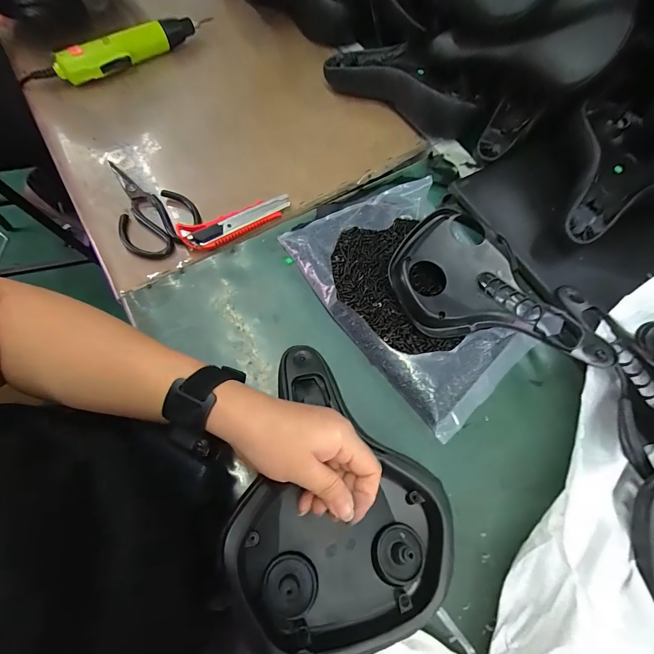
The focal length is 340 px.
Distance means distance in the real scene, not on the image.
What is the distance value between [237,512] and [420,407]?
21.2 cm

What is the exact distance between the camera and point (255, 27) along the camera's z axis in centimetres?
58.0

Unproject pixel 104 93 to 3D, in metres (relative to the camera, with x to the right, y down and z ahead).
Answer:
(-0.334, -0.351, 0.517)

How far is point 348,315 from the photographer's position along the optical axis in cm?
40.5

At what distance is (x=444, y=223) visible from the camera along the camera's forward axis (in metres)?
0.419

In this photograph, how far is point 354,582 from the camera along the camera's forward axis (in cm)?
26.9

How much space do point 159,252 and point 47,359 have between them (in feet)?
0.709

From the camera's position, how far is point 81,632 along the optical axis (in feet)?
0.882

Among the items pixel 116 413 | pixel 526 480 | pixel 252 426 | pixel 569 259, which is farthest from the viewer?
pixel 569 259

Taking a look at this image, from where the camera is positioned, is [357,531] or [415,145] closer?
[357,531]

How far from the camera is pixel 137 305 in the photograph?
40.7 centimetres

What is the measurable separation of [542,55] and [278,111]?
1.368 feet

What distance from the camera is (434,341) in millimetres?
391

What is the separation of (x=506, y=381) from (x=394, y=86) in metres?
0.451

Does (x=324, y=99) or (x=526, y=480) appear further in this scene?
(x=324, y=99)

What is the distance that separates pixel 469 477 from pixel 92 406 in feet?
1.202

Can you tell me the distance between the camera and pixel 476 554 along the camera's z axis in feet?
1.107

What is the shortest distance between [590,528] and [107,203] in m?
0.646

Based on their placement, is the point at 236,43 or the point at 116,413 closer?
the point at 116,413

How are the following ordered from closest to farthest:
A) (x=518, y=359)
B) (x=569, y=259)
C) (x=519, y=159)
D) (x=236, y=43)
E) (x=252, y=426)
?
(x=252, y=426) < (x=518, y=359) < (x=569, y=259) < (x=519, y=159) < (x=236, y=43)

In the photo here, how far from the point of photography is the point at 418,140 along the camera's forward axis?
1.774ft

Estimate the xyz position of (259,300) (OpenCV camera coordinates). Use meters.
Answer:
(-0.083, -0.033, 0.427)

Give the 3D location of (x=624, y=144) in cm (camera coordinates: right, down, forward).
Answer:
(41.2, -25.3, 47.6)
